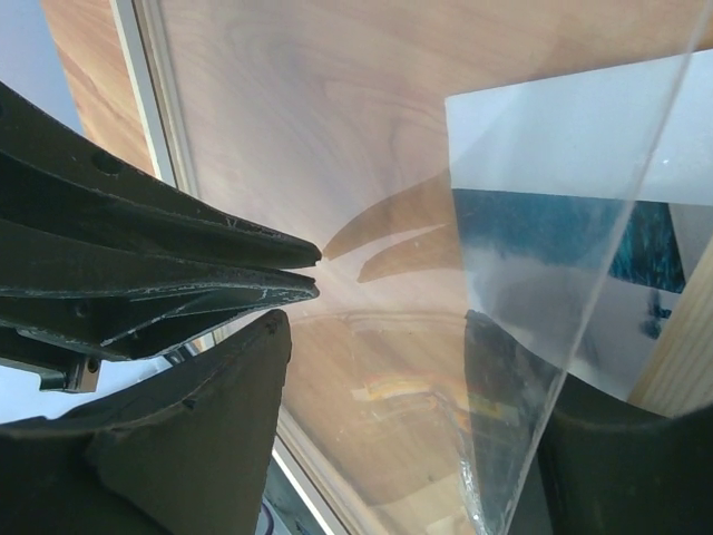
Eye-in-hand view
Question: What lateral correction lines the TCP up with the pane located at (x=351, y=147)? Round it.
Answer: Left: 0.01 m.

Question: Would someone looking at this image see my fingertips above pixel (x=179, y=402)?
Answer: Yes.

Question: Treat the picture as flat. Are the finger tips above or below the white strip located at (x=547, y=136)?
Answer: Below.

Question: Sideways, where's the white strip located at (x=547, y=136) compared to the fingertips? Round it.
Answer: Right: 0.04 m.

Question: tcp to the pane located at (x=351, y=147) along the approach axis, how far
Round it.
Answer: ~0.07 m.

